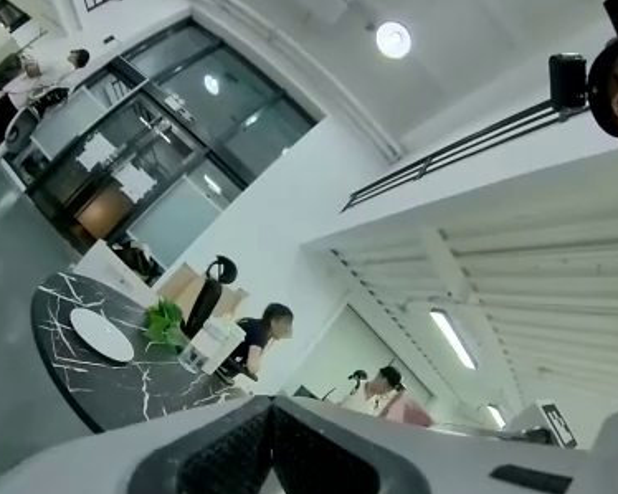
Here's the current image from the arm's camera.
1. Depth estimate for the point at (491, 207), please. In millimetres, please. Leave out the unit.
1410
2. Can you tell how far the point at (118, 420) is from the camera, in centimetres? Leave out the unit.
21.7
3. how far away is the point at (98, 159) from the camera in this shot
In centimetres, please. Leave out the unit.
287.9
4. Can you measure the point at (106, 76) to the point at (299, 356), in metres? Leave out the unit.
5.675
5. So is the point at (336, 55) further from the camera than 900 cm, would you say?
No.
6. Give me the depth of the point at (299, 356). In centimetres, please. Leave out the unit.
346.4
